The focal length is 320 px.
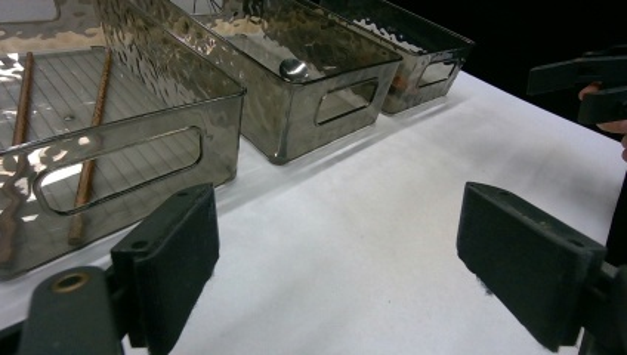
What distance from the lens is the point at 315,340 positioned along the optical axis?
17.4 cm

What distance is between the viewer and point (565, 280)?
0.212ft

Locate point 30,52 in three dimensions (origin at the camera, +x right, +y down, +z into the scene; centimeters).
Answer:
(-28.1, -12.4, 31.6)

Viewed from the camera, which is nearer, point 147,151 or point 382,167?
point 147,151

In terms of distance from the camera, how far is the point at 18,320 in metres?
0.15

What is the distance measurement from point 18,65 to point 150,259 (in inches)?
14.20

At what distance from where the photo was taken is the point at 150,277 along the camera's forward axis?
64 mm

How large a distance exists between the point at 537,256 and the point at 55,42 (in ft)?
1.43

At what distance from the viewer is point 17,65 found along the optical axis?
11.76 inches

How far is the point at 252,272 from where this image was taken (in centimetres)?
19.6

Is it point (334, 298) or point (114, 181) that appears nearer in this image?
point (334, 298)

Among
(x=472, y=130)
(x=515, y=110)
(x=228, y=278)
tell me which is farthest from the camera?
(x=515, y=110)

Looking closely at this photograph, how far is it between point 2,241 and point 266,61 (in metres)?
0.34

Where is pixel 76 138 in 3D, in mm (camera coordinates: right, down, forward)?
(-108, -18, 144)

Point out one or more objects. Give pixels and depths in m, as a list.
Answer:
- chopsticks [86,178]: 0.212 m

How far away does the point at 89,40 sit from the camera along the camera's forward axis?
0.35 meters

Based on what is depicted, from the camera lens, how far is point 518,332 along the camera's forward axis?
0.20 metres

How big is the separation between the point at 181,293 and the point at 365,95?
12.10 inches
